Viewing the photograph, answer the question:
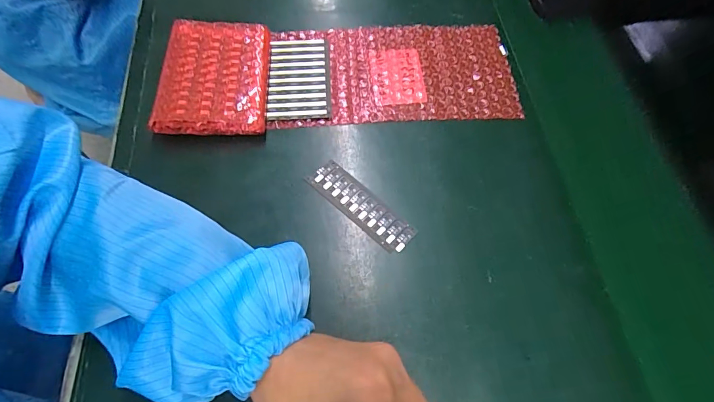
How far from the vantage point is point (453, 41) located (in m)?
0.41

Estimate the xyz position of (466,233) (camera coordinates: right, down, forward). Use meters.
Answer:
(0.089, 0.026, 0.315)

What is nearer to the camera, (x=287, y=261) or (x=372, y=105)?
(x=287, y=261)

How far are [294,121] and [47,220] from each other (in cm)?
19.7

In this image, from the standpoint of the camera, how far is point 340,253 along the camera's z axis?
30.5cm

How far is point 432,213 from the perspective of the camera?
323 mm

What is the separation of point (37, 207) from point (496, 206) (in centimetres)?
32.5

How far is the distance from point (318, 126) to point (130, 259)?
190mm

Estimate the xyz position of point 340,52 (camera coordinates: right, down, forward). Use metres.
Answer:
(-0.017, -0.151, 0.399)

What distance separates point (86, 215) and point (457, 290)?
0.26m

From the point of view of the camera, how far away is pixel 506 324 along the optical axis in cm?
28.1

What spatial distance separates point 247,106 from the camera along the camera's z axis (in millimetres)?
345

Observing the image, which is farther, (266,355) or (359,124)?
(359,124)

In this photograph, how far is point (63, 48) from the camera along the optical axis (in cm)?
56.8

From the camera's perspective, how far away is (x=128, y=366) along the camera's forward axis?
0.23m

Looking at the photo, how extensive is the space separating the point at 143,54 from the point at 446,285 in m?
0.37

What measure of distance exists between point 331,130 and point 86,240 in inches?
8.07

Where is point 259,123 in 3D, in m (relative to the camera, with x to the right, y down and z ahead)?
(-0.085, -0.068, 0.343)

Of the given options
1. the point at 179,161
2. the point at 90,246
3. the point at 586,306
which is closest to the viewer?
the point at 90,246

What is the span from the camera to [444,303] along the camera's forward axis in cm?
28.8

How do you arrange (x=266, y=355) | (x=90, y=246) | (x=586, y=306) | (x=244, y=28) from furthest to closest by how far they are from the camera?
(x=244, y=28), (x=586, y=306), (x=90, y=246), (x=266, y=355)

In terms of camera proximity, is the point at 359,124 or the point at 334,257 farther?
the point at 359,124

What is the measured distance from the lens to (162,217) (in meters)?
0.26
